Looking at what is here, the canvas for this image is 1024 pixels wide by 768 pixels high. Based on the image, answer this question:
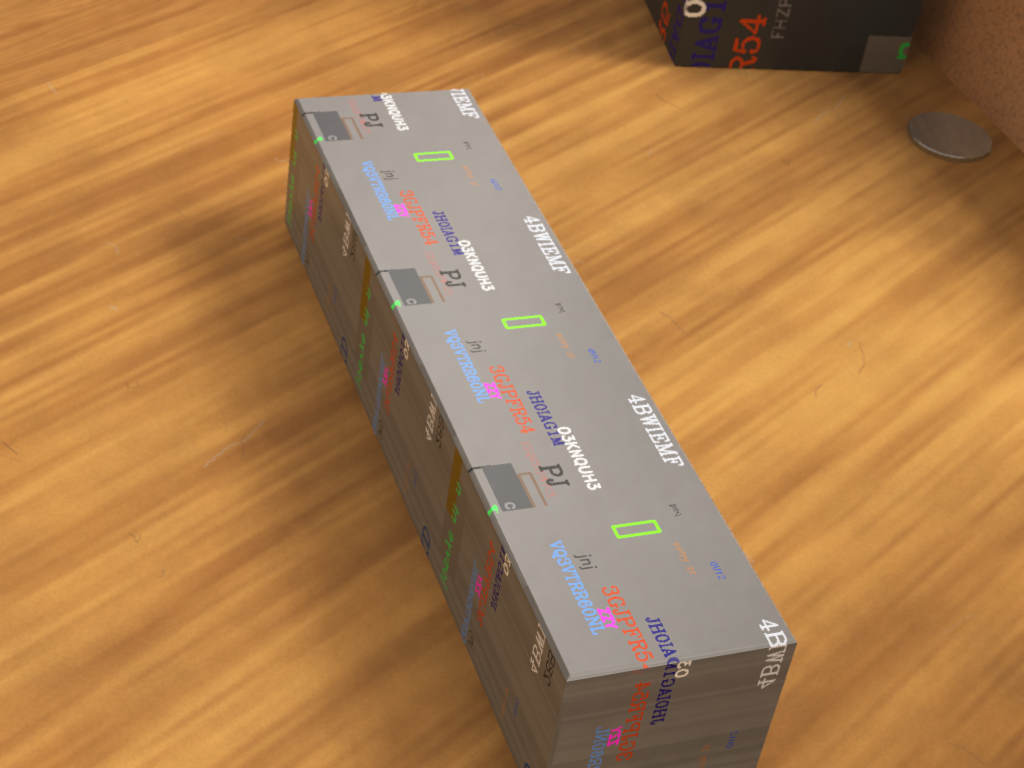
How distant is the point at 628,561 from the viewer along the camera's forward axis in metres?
0.37

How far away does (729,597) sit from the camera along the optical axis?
36.3 cm

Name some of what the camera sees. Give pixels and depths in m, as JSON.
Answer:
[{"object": "coin", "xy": [949, 137], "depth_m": 0.582}]

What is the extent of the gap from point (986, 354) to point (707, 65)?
0.479ft

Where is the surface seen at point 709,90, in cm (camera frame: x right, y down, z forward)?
(6.0, -8.9, 58.8)

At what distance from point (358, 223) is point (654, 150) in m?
0.14

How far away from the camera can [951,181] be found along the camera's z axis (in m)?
0.57

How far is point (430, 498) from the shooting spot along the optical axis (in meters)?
0.41

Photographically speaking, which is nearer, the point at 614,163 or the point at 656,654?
the point at 656,654

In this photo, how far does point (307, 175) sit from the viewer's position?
475 millimetres

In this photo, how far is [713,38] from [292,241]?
0.17m

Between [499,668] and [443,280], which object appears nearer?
[499,668]

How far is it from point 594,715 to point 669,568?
3.3cm

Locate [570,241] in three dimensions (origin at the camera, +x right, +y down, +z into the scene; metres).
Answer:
(0.015, -0.038, 0.515)

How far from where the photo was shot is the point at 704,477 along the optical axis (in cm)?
44.7

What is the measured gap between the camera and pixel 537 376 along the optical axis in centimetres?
40.6

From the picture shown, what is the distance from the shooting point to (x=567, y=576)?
1.185ft

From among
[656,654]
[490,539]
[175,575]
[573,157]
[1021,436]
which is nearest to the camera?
[656,654]
